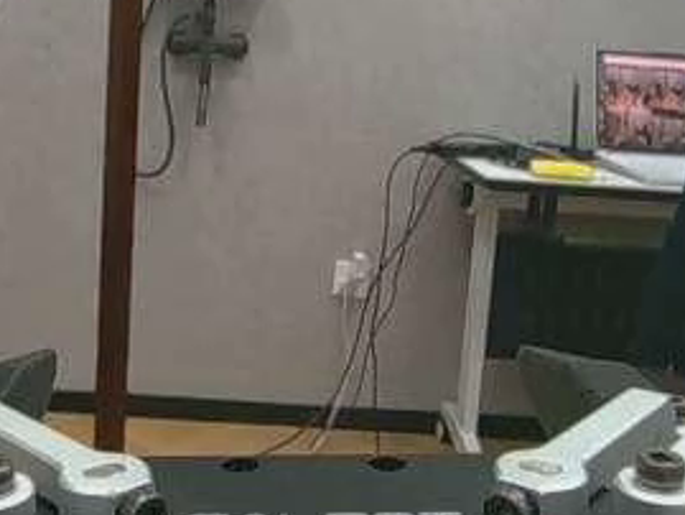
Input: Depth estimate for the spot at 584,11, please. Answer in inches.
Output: About 97 inches.
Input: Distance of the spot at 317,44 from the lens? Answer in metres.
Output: About 2.41 metres.
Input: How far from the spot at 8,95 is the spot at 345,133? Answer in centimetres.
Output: About 83 centimetres.
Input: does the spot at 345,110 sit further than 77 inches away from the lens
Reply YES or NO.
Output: YES.
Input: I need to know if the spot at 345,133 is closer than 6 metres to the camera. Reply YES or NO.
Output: YES.
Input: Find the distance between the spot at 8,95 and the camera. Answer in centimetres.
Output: About 235 centimetres.
